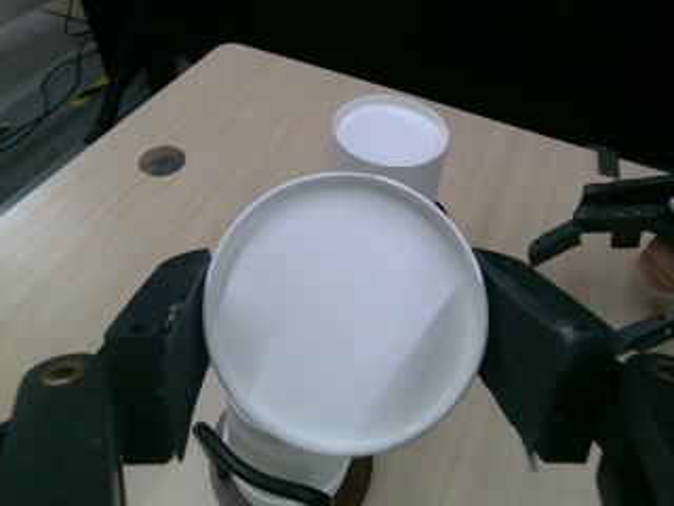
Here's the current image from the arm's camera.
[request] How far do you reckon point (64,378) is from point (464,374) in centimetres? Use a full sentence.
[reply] The segment joining point (64,378) and point (464,374) has a length of 6.6 cm.
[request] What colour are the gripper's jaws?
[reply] The gripper's jaws are black.
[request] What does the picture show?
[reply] A black robot gripper holds a round white object over a light wooden table, with another white cup-like container standing behind it.
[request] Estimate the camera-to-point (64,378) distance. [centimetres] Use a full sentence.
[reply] The camera is separated from point (64,378) by 6.2 cm.
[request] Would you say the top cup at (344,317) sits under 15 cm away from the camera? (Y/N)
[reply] Y
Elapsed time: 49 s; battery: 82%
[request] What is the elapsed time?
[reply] The elapsed time is 49 seconds.
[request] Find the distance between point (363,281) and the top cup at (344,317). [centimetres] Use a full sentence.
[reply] The vector from point (363,281) to the top cup at (344,317) has a length of 0.8 cm.
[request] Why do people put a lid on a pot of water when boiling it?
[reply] A lid keeps the heat in so the water boils faster.
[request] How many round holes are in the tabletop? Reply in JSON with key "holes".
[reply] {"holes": 1}
